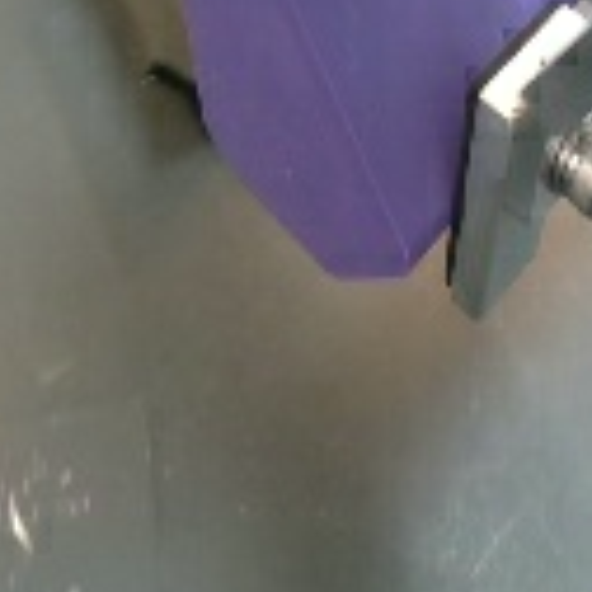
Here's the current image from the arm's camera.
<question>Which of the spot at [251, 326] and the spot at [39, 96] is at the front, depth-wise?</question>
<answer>The spot at [251, 326].</answer>
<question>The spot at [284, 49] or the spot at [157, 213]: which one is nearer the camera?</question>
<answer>The spot at [284, 49].</answer>
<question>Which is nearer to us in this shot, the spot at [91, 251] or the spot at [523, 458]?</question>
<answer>The spot at [523, 458].</answer>
